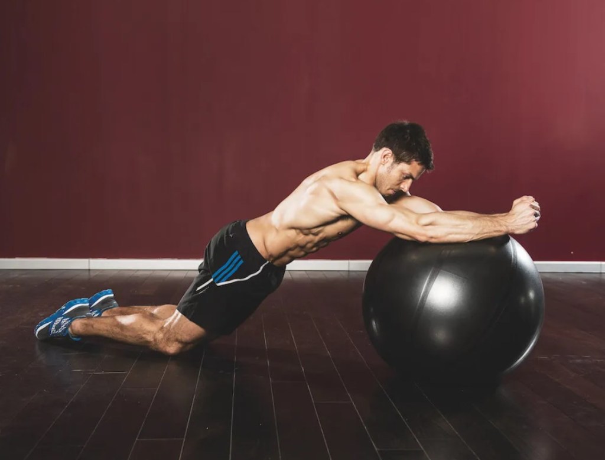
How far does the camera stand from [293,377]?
2.55m

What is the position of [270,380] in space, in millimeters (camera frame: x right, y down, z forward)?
(-137, 638, 2514)

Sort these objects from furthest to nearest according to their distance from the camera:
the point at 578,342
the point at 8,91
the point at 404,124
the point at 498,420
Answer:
1. the point at 8,91
2. the point at 578,342
3. the point at 404,124
4. the point at 498,420

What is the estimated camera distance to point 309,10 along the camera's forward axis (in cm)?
543

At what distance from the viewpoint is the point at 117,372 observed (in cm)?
259

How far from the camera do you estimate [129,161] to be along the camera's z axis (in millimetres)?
5387

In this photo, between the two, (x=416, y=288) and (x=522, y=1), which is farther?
(x=522, y=1)

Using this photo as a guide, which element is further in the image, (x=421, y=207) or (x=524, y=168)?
(x=524, y=168)

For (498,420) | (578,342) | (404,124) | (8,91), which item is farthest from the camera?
(8,91)

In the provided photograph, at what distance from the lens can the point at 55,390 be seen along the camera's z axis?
2342 millimetres

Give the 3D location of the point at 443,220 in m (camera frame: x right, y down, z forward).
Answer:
(0.53, -0.03, 2.25)

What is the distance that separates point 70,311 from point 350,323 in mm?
1574

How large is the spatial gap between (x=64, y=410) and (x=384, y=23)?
452 centimetres

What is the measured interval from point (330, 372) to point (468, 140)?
145 inches

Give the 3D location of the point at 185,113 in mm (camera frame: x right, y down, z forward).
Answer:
(-1064, -1064, 5398)

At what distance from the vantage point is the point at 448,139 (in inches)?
221

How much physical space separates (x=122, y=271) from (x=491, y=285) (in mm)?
3889

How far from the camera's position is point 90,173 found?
17.6 feet

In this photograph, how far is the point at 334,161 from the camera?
218 inches

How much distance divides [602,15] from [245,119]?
356 cm

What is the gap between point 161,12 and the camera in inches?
209

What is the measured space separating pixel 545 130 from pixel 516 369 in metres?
3.94

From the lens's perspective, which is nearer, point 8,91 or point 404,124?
point 404,124
